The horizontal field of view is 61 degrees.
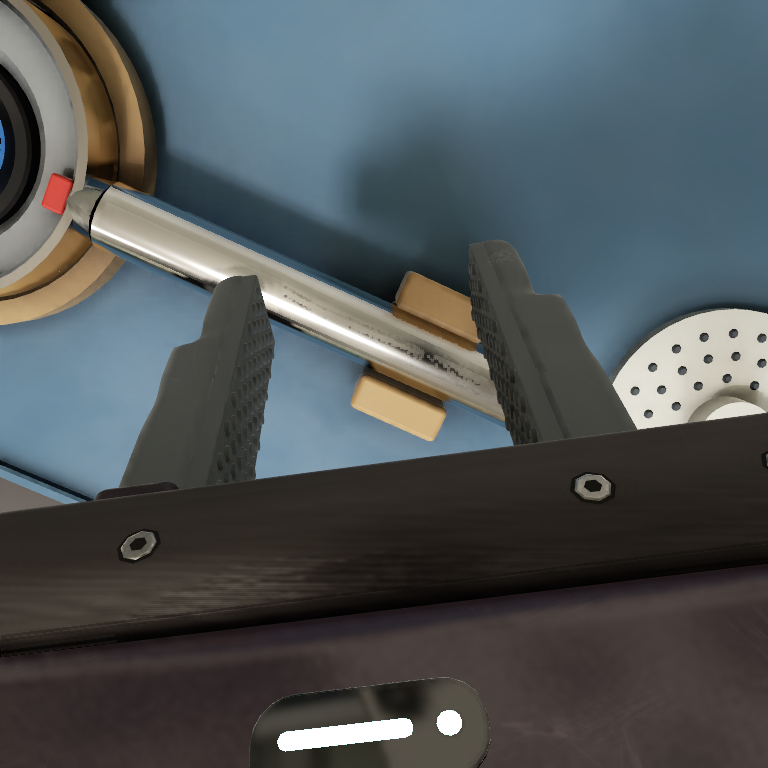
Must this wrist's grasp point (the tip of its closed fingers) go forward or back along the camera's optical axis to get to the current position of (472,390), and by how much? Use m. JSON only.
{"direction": "forward", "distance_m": 0.043}

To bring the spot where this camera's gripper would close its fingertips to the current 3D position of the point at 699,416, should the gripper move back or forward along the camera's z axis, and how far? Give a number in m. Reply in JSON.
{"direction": "forward", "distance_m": 0.068}

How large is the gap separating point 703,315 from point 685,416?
36mm

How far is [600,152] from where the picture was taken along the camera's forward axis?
225 millimetres

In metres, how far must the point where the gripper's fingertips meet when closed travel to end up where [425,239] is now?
0.077

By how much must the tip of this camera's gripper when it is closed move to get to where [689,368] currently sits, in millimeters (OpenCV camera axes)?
(112, 17, 71)

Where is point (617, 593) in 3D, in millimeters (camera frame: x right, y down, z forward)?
(21, 19, 60)

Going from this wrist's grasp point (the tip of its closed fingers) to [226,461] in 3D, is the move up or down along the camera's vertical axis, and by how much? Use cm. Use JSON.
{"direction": "down", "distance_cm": 3.5}

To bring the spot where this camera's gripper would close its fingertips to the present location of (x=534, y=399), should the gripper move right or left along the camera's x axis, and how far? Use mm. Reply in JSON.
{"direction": "right", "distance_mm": 28}

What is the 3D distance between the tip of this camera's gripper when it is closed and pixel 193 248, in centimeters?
6.7

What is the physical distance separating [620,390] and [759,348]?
0.165 feet

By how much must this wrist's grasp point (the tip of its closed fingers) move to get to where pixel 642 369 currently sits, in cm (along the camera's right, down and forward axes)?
(9.6, 1.7, 7.1)

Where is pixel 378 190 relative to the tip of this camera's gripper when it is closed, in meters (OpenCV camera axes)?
(0.002, -0.045, 0.066)

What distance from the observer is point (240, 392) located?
4.91 inches

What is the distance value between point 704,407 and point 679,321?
0.032 meters

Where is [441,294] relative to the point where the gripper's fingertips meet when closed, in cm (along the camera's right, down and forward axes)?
(2.2, -0.6, 4.0)

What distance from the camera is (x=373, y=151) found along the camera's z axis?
226mm

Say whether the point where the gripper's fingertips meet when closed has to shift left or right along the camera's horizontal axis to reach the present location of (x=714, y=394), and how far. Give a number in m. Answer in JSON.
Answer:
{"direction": "right", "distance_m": 0.122}

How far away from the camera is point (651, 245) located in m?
0.231

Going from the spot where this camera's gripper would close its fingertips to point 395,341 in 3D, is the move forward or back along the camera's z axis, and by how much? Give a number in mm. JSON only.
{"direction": "forward", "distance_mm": 40}
